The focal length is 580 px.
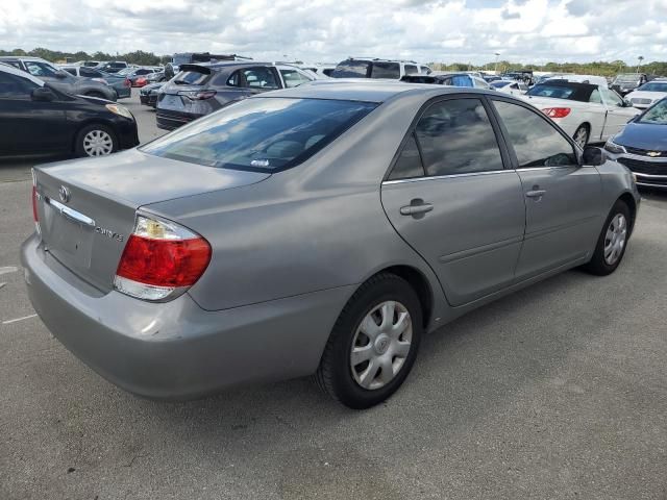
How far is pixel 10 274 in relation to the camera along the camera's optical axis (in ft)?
15.0

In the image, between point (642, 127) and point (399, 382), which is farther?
point (642, 127)

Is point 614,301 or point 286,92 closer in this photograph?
point 286,92

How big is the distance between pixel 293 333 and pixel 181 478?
0.75 metres

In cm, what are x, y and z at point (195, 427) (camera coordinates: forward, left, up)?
(277, 66, -85)

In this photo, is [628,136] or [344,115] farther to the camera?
[628,136]

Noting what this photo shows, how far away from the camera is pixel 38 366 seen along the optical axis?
3.22 m

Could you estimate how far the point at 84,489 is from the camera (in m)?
2.32

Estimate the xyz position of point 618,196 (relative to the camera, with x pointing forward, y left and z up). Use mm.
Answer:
(4715, -2321, 437)

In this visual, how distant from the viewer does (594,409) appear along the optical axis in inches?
117

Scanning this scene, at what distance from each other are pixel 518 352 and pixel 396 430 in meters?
1.19

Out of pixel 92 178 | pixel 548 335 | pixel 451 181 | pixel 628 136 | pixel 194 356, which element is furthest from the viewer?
pixel 628 136

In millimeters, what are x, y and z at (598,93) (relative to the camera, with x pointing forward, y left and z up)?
(12484, -5719, 3382)

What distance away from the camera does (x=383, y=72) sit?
15.2 m

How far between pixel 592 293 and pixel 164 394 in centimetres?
356

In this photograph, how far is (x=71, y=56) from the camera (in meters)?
75.5

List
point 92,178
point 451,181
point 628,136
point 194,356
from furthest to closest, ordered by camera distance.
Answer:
point 628,136
point 451,181
point 92,178
point 194,356

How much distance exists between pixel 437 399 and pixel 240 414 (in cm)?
102

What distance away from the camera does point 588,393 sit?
10.3ft

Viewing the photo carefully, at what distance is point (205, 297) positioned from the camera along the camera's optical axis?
2.21 meters

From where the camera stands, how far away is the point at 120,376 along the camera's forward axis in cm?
229

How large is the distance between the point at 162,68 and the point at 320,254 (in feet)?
139

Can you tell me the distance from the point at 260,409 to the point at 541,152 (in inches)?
101
